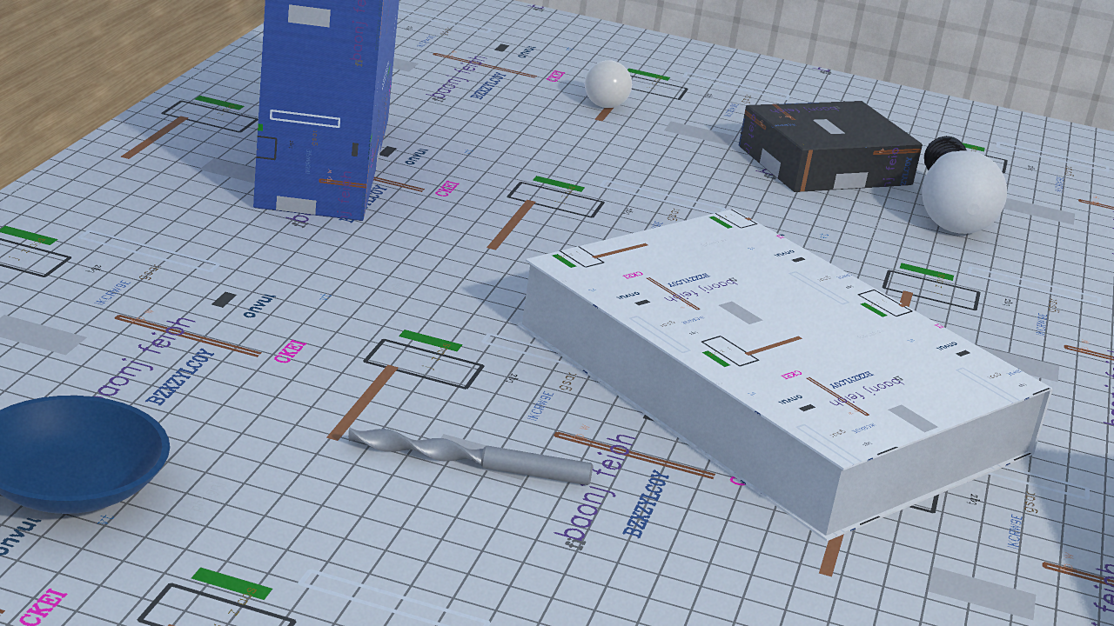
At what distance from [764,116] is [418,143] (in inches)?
8.27

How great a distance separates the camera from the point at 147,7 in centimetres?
386.2

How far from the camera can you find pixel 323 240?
0.931 meters

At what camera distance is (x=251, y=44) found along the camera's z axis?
117.1 cm

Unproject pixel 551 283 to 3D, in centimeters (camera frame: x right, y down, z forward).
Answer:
(-0.3, -1.4, 85.1)

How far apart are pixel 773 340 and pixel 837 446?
0.292ft

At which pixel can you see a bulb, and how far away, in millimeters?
(962, 187), 1017 millimeters

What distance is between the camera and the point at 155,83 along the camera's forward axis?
11.444ft

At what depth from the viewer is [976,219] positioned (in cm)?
102.3

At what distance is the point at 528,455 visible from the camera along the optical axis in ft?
2.476

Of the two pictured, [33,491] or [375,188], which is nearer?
[33,491]

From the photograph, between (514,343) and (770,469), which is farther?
(514,343)

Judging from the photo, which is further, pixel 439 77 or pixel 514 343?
pixel 439 77

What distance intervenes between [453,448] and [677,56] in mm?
571

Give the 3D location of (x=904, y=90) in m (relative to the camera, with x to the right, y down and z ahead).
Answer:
(0.241, -0.154, 1.257)

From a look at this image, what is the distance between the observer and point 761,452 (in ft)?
2.508

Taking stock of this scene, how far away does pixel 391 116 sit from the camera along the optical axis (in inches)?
43.00

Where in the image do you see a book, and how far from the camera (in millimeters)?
(784, 368), 796 millimeters

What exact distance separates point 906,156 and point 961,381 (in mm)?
310
